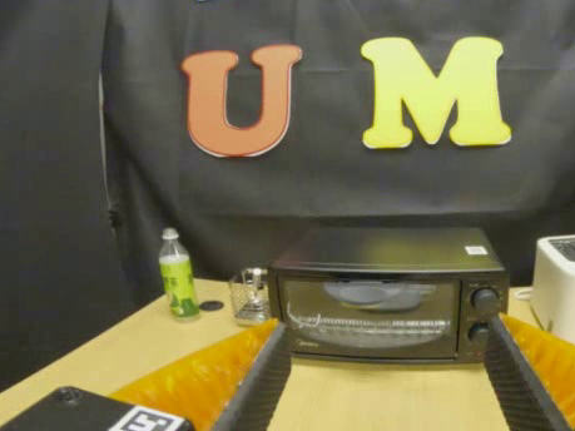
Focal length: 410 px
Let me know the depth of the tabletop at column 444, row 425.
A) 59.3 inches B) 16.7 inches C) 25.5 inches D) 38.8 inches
B
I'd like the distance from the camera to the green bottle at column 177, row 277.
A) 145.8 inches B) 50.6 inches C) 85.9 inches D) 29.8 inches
D
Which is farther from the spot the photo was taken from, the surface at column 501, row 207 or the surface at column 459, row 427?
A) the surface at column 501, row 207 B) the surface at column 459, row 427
A
